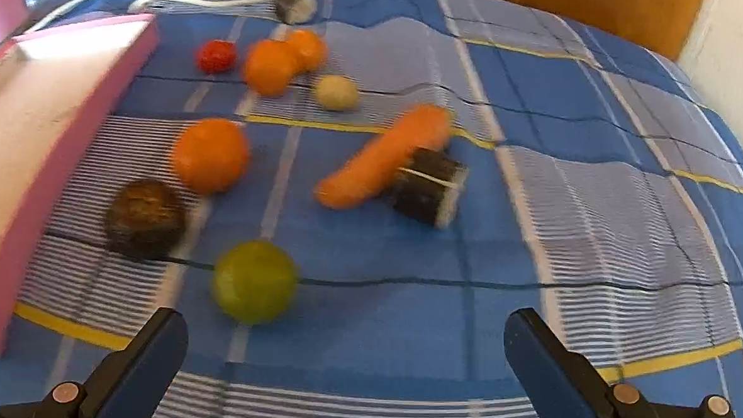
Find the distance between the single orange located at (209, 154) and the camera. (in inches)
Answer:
Approx. 7.0 inches
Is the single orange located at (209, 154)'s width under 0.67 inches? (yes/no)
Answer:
No
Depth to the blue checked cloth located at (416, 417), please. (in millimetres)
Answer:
Approx. 127 millimetres
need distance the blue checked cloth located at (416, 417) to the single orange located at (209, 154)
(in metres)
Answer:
Approx. 0.148 metres
